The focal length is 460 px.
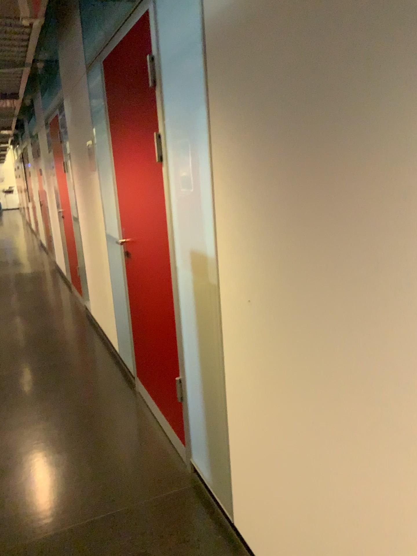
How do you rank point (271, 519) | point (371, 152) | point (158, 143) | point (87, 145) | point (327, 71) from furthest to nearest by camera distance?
point (87, 145) → point (158, 143) → point (271, 519) → point (327, 71) → point (371, 152)

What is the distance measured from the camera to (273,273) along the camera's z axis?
127cm

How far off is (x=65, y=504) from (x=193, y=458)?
62 cm

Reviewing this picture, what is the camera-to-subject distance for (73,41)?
10.7 feet

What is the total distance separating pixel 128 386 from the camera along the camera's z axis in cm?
321

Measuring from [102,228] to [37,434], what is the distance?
5.67 feet

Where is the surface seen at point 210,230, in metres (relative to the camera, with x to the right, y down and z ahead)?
(0.01, -0.15, 1.66)

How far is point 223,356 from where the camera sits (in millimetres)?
1717

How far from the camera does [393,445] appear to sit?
3.02ft

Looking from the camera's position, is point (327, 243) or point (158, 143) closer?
point (327, 243)

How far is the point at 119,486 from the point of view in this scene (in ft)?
7.17

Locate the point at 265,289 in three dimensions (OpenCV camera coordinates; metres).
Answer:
(0.17, 0.05, 1.34)

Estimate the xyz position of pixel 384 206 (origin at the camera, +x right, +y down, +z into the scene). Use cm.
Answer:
(33, -12, 85)

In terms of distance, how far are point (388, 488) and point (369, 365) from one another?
26 cm

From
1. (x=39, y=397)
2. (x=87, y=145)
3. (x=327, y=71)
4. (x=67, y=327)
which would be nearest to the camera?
(x=327, y=71)

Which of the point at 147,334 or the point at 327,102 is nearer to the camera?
the point at 327,102

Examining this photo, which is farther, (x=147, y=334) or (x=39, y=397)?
(x=39, y=397)

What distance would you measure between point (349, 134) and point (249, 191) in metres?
0.45

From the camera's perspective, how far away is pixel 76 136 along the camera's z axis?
374 centimetres

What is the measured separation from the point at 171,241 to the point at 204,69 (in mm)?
793

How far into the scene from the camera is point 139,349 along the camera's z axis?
291cm

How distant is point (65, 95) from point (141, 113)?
1550 mm

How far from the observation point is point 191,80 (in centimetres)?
163
